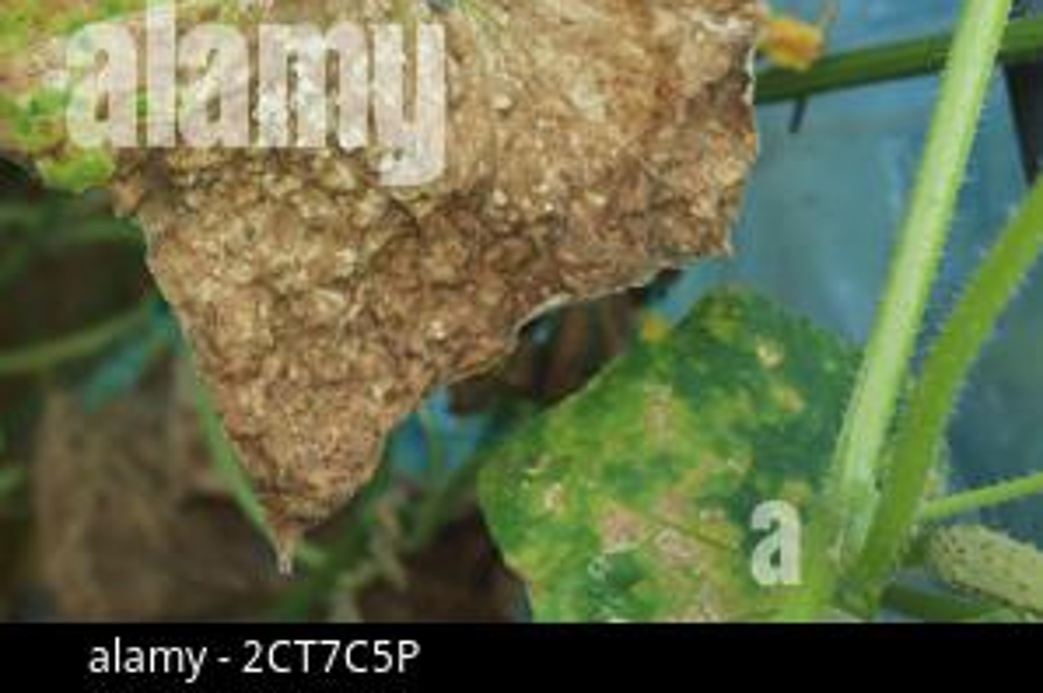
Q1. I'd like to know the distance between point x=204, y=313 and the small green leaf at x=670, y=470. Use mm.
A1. 99

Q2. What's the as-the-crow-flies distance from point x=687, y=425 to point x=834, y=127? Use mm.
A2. 219

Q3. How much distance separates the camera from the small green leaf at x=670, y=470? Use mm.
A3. 613

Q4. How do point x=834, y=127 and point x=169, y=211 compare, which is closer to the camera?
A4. point x=169, y=211

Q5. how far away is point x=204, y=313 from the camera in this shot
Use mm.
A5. 579

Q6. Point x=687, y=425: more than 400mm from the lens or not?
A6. Yes.

